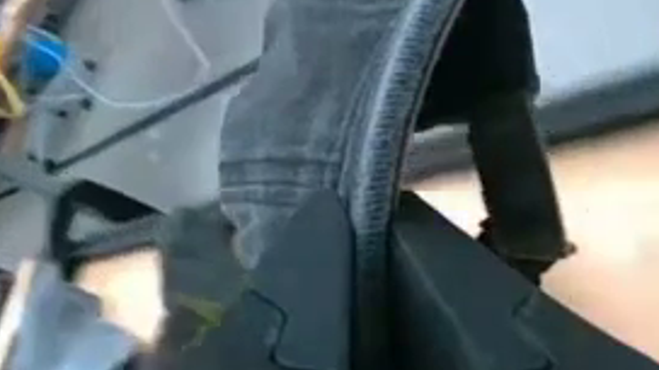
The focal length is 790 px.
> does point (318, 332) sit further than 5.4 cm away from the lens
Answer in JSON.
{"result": true}
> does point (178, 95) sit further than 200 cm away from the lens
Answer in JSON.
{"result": true}
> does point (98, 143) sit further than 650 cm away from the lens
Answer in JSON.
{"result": false}
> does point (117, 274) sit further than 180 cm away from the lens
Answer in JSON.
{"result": false}
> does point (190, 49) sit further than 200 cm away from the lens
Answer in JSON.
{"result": true}
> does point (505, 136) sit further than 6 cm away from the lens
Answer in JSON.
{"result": true}
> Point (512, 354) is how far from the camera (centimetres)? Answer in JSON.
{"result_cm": 6.5}
